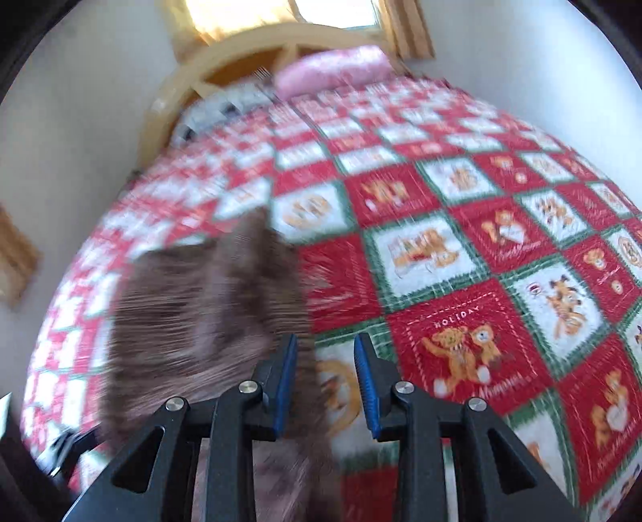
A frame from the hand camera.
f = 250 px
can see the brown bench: nope
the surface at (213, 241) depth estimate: 223 millimeters
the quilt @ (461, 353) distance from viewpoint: 125 millimeters
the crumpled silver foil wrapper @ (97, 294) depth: crumpled silver foil wrapper not found
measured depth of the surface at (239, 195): 331 millimeters
